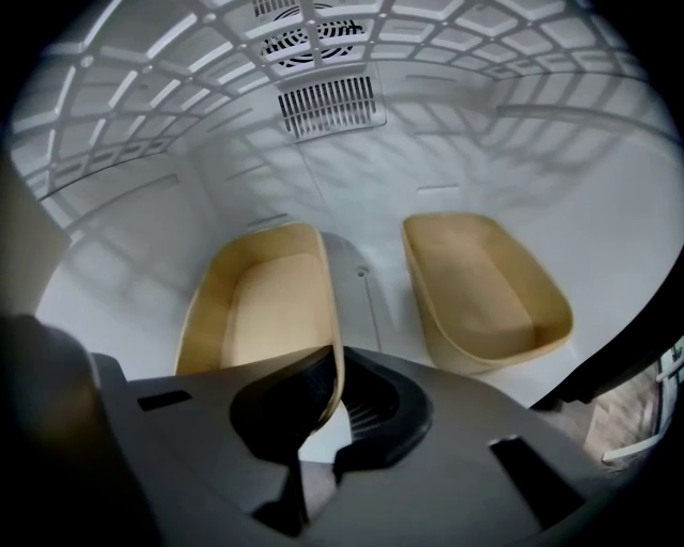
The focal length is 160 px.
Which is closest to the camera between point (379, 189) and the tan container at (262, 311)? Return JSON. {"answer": "tan container at (262, 311)"}
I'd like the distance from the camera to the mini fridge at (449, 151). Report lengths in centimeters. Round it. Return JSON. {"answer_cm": 13}
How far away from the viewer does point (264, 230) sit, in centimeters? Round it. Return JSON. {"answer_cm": 15}
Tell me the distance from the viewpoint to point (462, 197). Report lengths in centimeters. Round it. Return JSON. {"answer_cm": 16}
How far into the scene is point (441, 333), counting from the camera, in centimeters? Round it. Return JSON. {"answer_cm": 7}
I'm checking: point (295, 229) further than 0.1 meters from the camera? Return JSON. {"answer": true}
